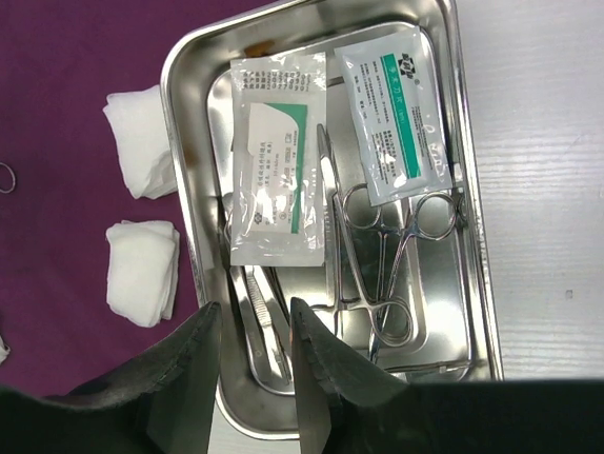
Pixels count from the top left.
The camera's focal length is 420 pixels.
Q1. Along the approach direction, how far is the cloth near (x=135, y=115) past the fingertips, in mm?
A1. Estimated 176 millimeters.

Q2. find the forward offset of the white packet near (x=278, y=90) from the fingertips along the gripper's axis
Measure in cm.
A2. Approximately 15.9 centimeters.

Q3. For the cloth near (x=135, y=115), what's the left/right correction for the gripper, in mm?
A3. It comes to 86 millimeters left.

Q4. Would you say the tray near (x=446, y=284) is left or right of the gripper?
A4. The answer is right.

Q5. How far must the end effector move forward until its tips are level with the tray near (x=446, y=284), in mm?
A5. I'd say 62 millimeters.

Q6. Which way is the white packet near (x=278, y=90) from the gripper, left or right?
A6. Easy: right.

